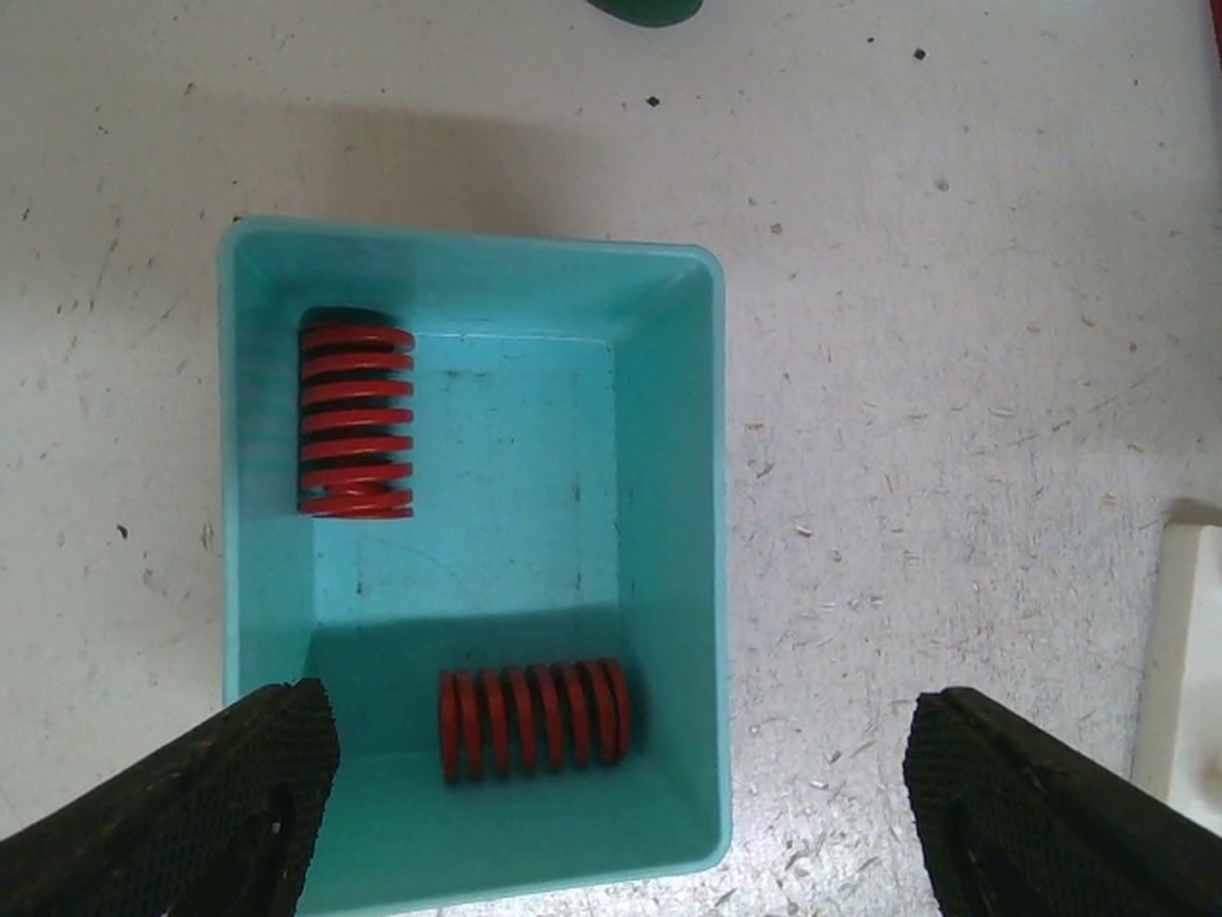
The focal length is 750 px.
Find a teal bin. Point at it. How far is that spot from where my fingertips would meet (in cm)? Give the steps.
Where the fingertips would meet: at (628, 729), depth: about 9.5 cm
Teal bin: at (669, 574), depth: about 19.9 cm
Ahead = object depth - fingertip depth = 19.9 - 9.5 = 10.4 cm
Right of the fingertips: about 1.2 cm
Down from the fingertips: about -0.5 cm
Straight-line distance = sqrt(ahead^2 + right^2 + down^2) = sqrt(10.4^2 + 1.2^2 + (-0.5)^2) = 10.5 cm
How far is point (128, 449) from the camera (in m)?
0.204
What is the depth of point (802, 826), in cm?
25.8
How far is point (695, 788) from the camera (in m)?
0.188
